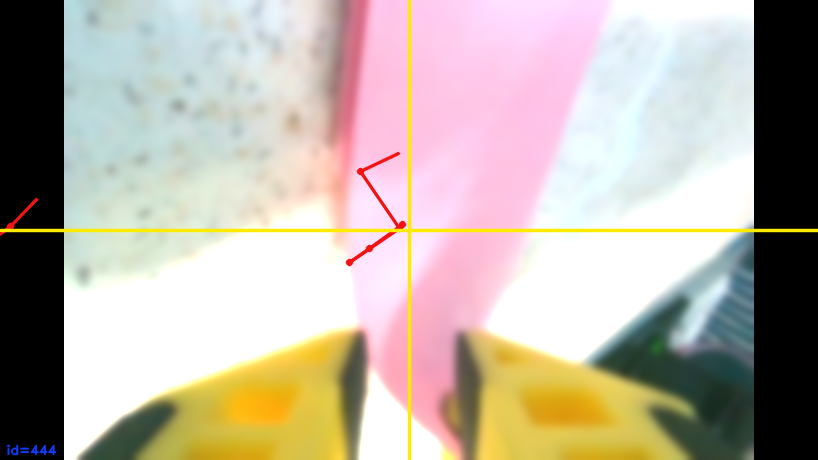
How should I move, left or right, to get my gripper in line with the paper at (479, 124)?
right

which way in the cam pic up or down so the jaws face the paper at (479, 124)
up

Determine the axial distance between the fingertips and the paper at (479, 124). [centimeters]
6.1

